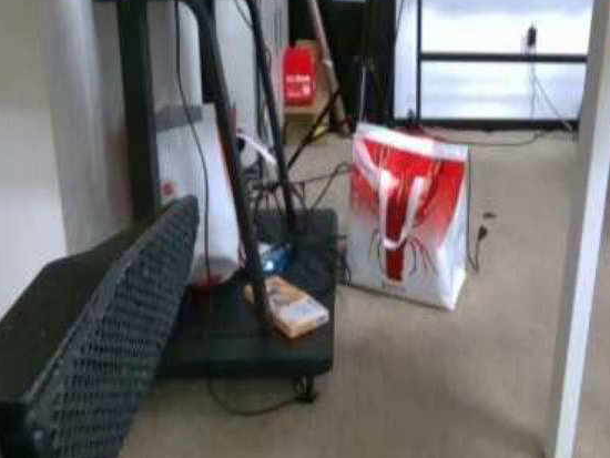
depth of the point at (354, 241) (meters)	1.4
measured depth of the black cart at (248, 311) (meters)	1.2
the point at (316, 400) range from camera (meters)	1.1
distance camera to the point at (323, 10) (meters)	2.7
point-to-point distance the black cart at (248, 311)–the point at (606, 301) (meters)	0.9
